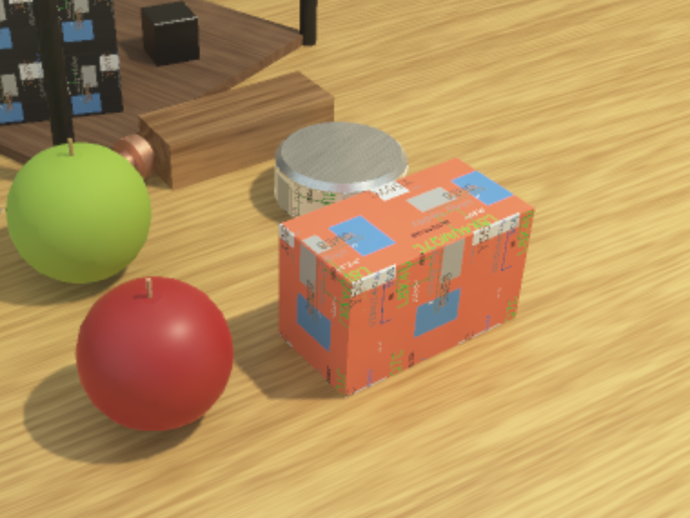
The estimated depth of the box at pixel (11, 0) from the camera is 71.3 cm.
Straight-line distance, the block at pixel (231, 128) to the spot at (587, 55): 33.5 cm.
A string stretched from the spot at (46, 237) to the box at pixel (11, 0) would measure 21.1 cm.
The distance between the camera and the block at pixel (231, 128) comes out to 71.9 cm.
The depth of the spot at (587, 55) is 90.3 cm.
